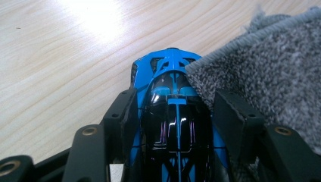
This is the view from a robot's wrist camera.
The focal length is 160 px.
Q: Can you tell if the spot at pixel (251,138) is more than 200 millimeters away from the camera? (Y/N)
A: N
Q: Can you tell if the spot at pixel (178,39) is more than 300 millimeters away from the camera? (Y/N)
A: N
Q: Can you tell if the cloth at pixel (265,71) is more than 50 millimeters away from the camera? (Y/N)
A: Y
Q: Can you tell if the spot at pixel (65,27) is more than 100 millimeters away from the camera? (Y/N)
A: Y
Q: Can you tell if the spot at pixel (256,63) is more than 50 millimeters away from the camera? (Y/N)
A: Y
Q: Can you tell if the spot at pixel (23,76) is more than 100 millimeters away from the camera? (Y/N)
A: Y
